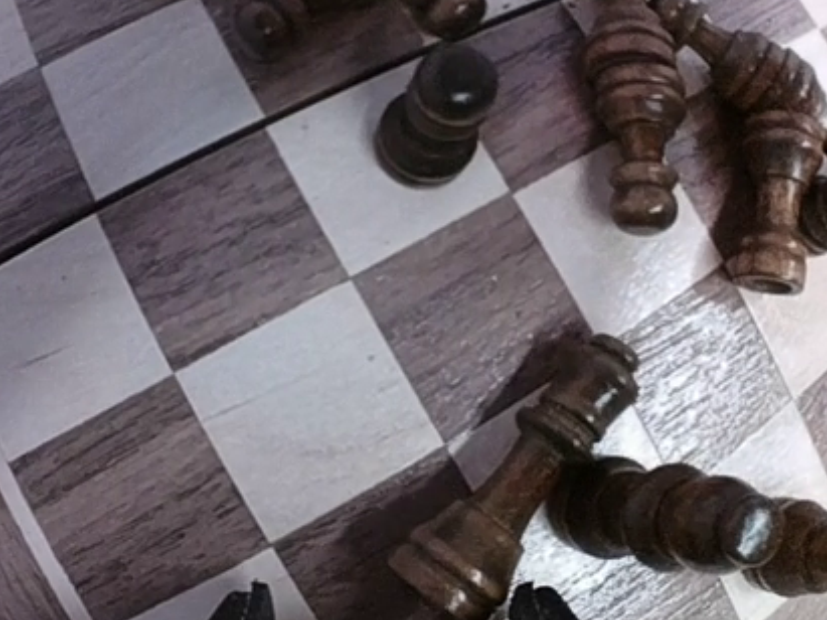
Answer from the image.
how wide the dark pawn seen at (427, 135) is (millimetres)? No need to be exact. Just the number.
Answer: 12
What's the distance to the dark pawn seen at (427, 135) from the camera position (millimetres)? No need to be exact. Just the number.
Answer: 101
